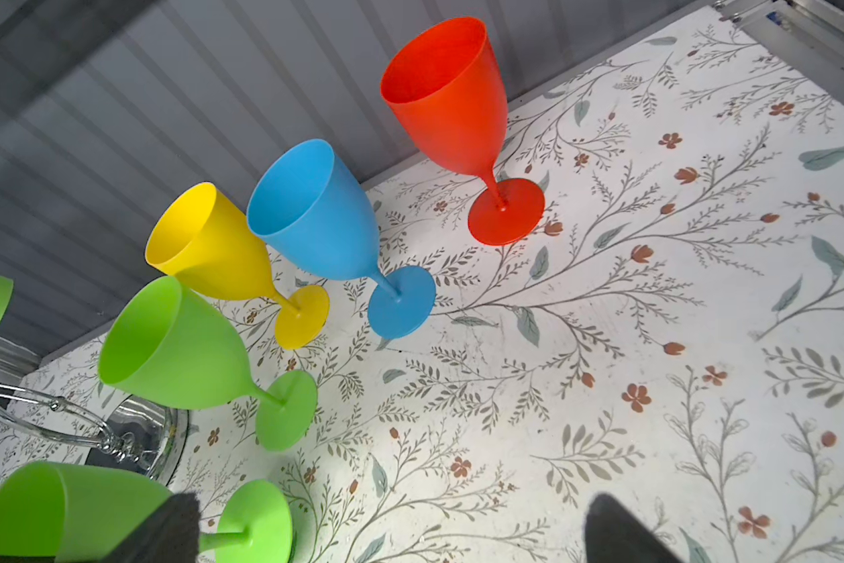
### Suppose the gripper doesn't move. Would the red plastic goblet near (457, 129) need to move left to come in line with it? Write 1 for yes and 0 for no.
1

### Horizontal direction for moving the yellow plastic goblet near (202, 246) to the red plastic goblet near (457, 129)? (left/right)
Right

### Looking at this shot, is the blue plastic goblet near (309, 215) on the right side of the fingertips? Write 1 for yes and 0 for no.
0

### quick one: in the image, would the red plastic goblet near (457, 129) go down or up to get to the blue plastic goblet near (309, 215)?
Down

